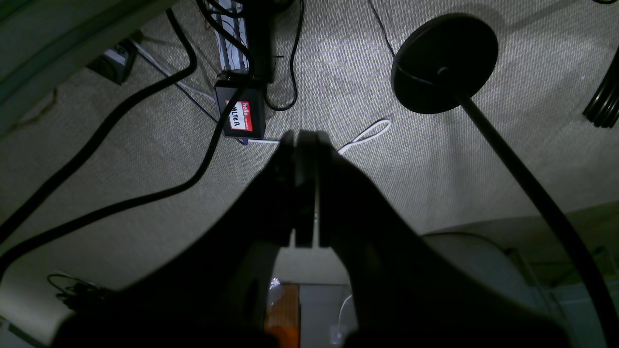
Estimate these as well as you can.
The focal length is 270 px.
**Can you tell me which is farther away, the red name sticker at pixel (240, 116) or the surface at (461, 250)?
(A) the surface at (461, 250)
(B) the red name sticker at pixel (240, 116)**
(A)

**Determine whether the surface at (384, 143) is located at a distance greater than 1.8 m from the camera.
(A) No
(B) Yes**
(A)

